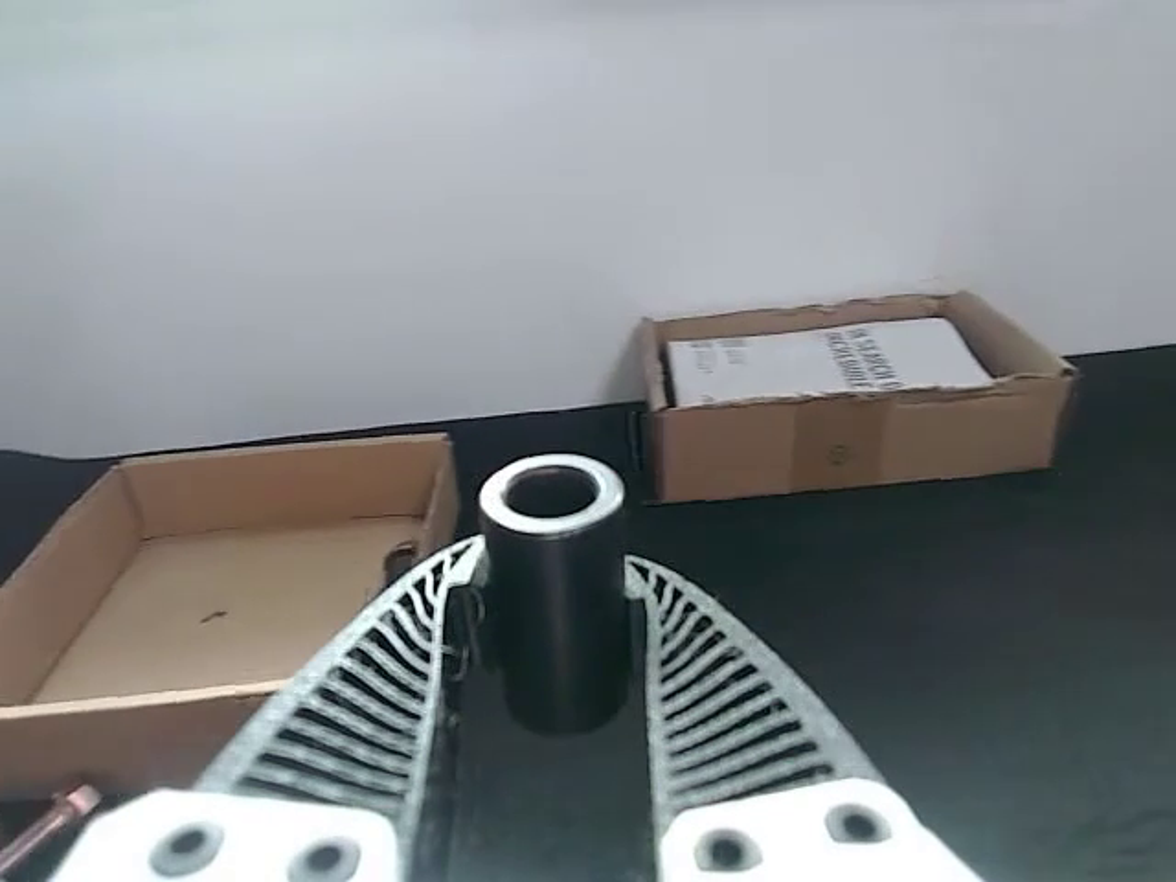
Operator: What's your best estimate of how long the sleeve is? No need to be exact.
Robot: 4 centimeters.
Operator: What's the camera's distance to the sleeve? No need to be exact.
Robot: 11 centimeters.
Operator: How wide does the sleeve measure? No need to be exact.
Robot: 2 centimeters.
